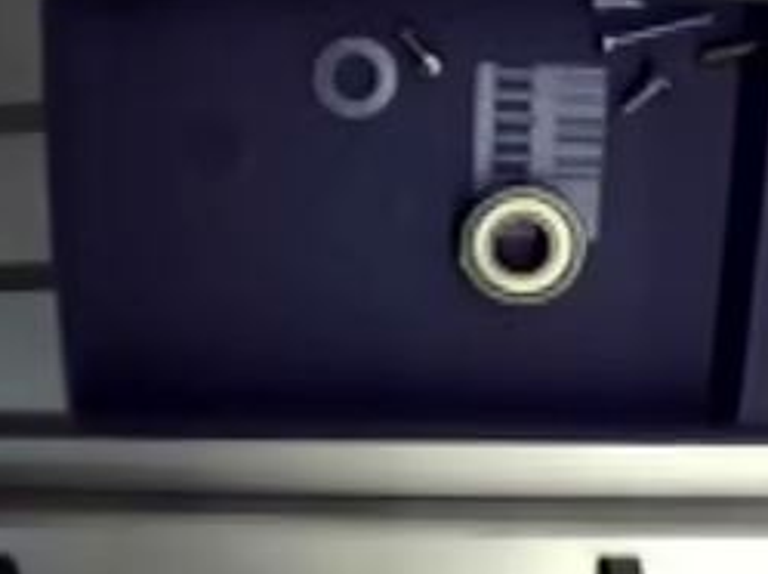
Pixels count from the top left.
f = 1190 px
**How wide is the metal bearing at (522, 220), for grasping purposes? Give it in inches.**
1.3in

